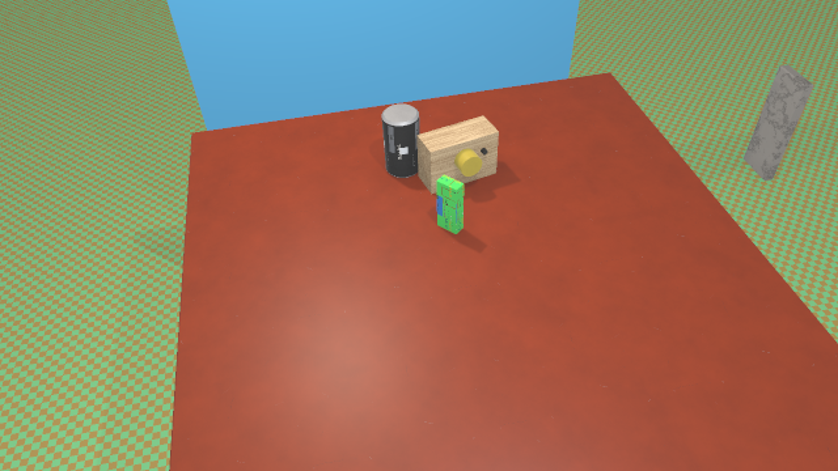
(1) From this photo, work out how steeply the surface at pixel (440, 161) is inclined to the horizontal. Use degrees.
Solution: 90
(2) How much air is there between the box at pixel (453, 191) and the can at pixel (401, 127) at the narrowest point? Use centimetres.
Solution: 13
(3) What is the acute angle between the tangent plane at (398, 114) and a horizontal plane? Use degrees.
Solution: 0
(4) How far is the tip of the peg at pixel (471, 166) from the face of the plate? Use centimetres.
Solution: 3
